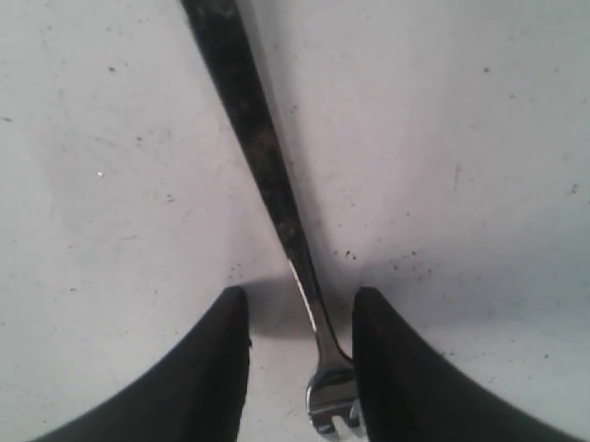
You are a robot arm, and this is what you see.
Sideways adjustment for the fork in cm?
Left 1.6 centimeters
